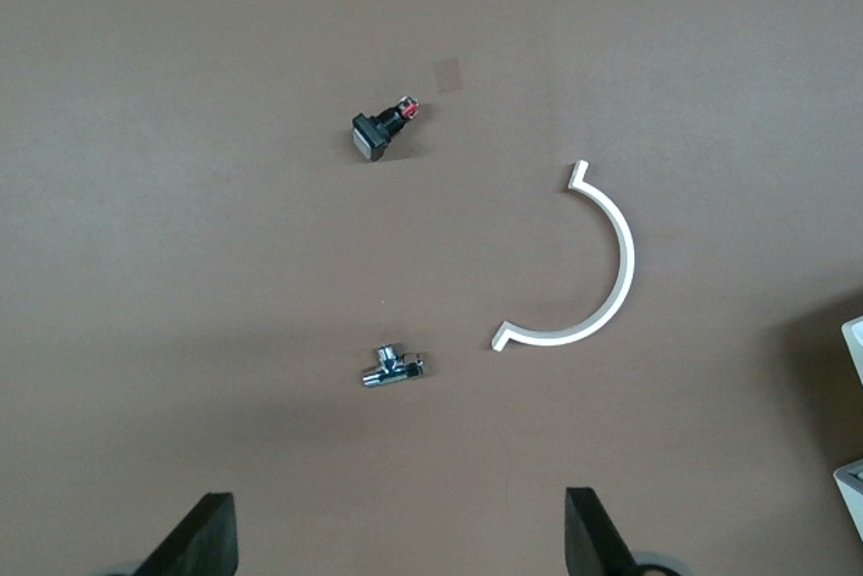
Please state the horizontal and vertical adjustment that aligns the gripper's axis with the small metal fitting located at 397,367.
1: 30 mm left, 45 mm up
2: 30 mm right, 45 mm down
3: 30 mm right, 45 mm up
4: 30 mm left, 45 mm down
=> 4
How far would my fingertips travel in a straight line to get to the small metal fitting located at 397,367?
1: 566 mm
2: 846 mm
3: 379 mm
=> 3
